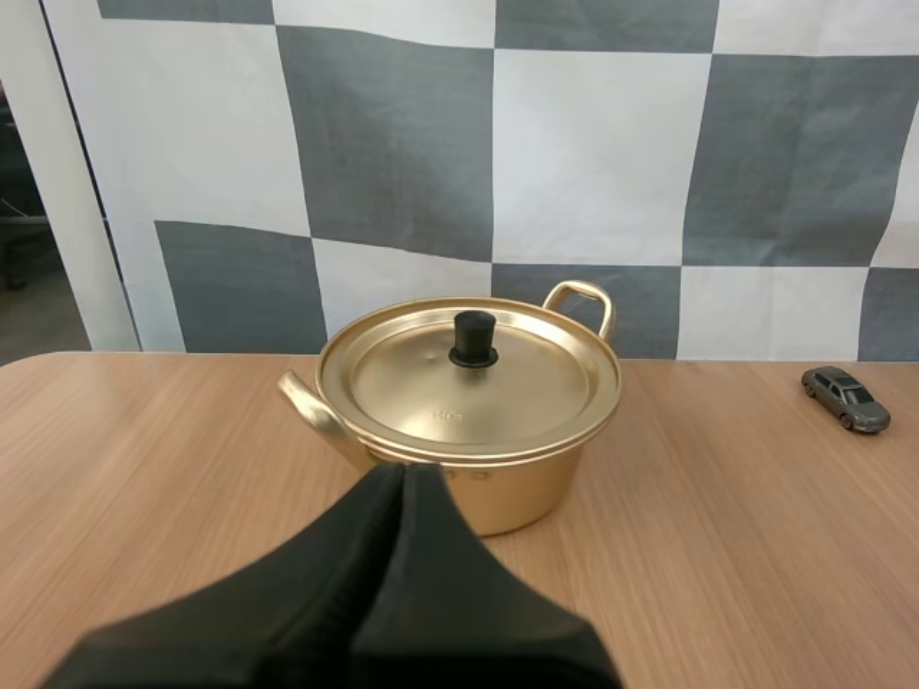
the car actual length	2.4 in
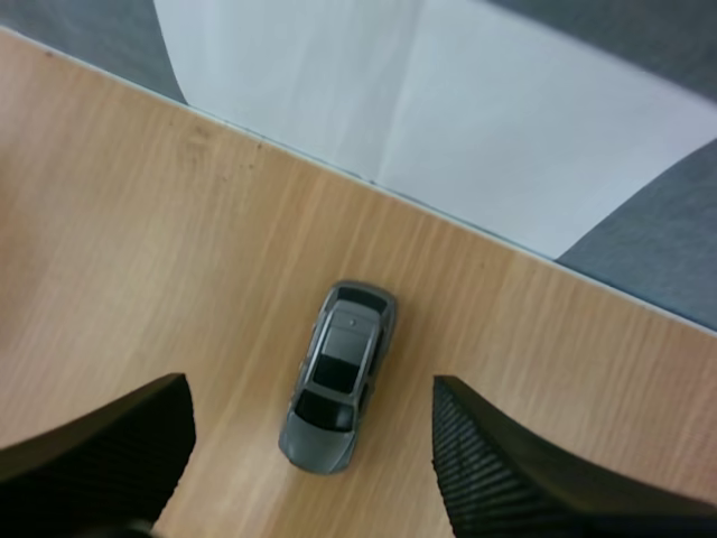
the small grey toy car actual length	2.6 in
